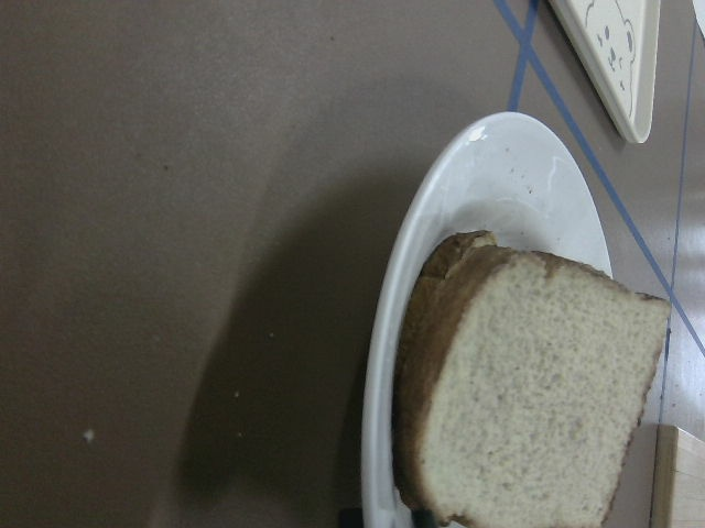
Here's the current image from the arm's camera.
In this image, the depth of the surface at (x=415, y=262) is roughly 155mm.
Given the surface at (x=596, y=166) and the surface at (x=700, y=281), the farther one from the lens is the surface at (x=700, y=281).
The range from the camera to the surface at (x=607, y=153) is 392mm.
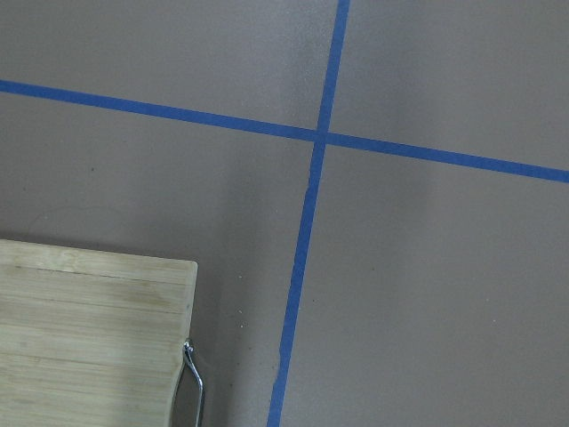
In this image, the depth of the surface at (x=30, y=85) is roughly 358mm.
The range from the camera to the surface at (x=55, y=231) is 347mm.
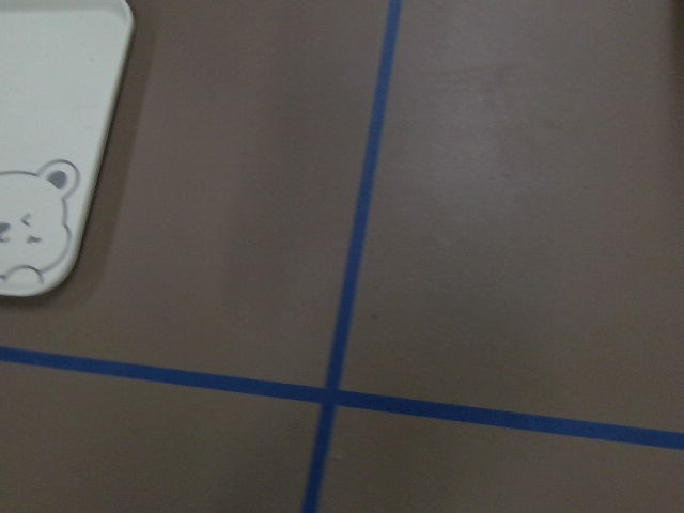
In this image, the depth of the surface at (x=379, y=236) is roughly 360mm.
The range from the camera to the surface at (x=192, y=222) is 369mm.
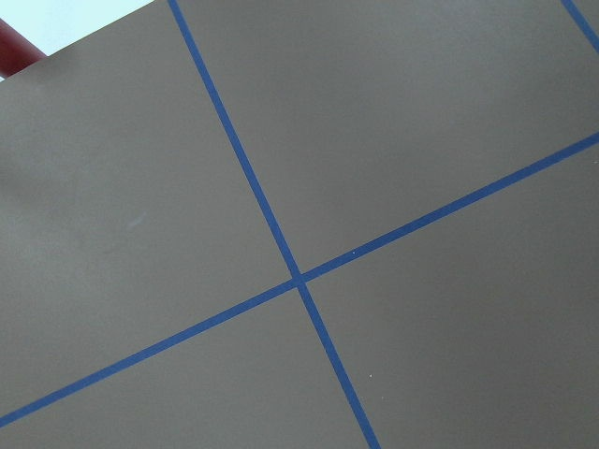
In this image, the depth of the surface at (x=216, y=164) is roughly 497mm.
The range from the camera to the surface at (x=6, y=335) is 498mm.
